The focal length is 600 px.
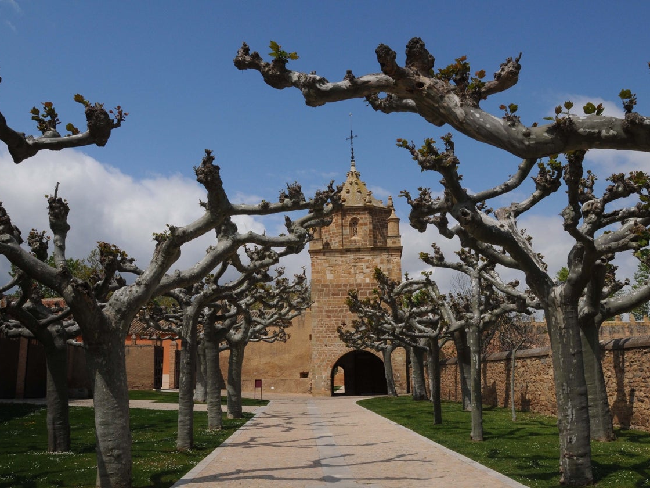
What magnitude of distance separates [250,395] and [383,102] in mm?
31441

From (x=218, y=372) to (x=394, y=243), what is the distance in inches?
872

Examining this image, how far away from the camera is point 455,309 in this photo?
52.6 ft

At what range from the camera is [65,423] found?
1110 cm

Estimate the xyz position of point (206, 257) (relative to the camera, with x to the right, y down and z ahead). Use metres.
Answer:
(-1.85, 0.21, 9.35)

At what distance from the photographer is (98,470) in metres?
7.39

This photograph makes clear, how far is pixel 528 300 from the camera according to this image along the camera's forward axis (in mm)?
11333

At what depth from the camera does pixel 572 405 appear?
25.9 ft

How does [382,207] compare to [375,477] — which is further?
[382,207]

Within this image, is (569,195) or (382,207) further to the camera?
(382,207)

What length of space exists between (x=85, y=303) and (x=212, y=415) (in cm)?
901

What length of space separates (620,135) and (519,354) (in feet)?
55.7

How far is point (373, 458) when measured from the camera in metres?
10.9

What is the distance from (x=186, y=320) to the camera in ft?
39.3

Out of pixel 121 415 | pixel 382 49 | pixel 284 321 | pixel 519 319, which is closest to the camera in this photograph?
pixel 382 49

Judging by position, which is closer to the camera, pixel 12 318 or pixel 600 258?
pixel 600 258

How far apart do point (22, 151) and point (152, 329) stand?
88.8 ft

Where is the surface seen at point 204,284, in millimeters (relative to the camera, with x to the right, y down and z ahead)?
(-2721, 925, 13524)

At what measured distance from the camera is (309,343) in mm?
38198

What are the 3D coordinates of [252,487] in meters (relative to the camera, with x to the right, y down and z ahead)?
(-0.98, 3.32, 8.14)

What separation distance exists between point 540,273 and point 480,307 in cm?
474

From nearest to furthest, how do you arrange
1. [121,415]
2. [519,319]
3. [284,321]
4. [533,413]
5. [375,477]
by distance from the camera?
[121,415], [375,477], [533,413], [284,321], [519,319]

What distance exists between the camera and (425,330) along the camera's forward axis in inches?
668
